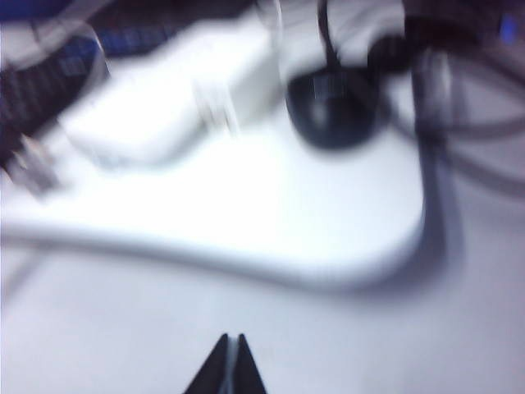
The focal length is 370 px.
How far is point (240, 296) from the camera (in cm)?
23.5
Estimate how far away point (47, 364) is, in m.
0.220
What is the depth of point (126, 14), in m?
0.492
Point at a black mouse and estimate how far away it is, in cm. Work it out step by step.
Location: (332, 102)
Opposite edges: (287, 107), (375, 108)
Size in pixels = √((375 − 287)² + (108 − 107)²) = 88 px
Actual size ≈ 5.6 cm
Distance = focal length × actual size ÷ size in pixels = 370 × 5.6 ÷ 88 = 23.5 cm
